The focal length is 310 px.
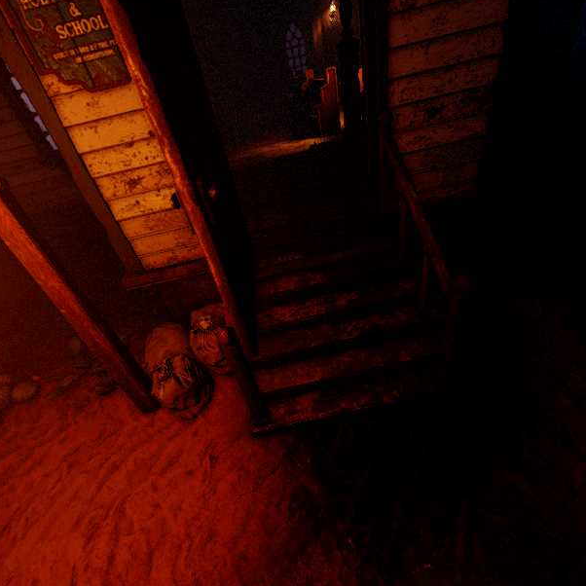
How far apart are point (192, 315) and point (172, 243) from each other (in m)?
0.88

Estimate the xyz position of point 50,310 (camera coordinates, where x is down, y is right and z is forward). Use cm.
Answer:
(29, -411, 522)

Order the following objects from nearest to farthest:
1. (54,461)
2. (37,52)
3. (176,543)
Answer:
(176,543) → (37,52) → (54,461)

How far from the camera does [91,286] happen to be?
5.12m

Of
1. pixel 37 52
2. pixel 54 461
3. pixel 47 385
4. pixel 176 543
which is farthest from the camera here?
pixel 47 385

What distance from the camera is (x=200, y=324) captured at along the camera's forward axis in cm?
306

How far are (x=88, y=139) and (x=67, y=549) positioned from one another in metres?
3.27

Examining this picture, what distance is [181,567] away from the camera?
79.3 inches

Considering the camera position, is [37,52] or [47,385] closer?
[37,52]

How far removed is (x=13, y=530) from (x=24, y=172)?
6.67m

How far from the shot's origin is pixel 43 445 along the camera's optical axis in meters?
3.02

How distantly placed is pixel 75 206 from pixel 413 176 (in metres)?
6.91

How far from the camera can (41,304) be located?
17.6 ft

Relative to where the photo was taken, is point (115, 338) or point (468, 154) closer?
point (115, 338)

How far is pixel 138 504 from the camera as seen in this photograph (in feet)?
7.91

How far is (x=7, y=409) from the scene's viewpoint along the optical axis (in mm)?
3529

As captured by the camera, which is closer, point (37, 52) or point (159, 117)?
point (159, 117)

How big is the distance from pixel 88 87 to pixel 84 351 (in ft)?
10.2

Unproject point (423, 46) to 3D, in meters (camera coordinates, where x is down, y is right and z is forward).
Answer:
(-2.06, 1.09, 2.66)

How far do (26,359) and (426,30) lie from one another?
5703 mm

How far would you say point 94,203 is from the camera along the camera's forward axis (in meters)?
3.01

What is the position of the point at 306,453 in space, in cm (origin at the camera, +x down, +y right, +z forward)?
(131, 10, 252)

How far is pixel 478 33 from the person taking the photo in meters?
2.65
